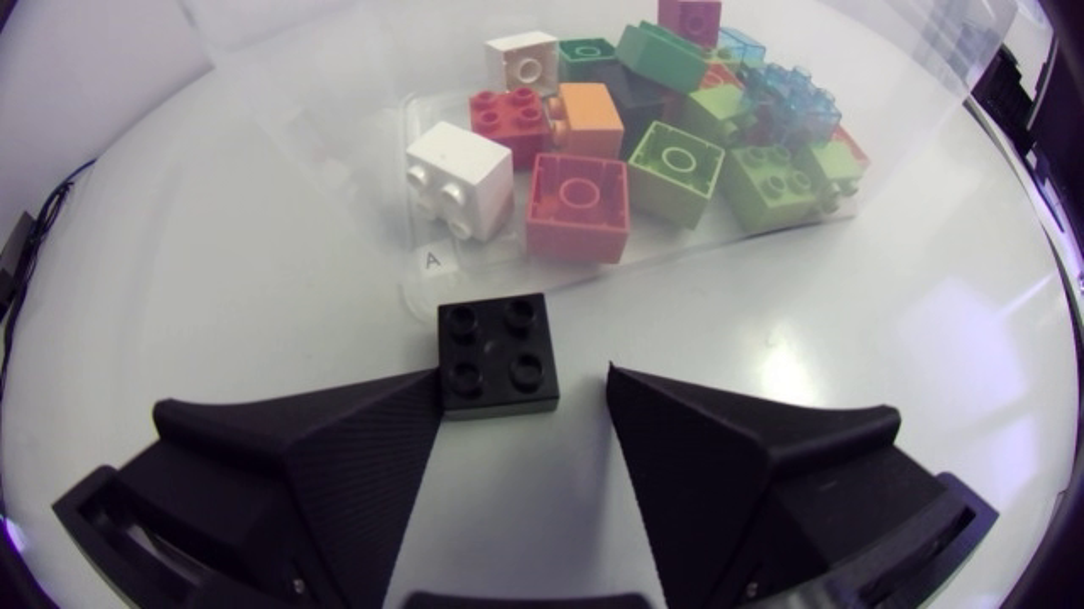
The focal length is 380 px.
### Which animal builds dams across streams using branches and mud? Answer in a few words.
The beaver

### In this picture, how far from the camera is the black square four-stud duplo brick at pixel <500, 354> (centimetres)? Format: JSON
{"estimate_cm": 10.3}

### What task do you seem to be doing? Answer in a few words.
Sorting or picking up toy bricks

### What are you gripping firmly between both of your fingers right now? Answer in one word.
Nothing

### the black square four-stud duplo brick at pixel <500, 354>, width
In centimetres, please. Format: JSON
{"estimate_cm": 3.1}

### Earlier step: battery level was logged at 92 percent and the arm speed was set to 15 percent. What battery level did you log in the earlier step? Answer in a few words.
92 percent

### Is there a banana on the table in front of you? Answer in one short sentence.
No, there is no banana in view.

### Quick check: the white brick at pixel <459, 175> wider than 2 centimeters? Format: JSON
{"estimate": true}

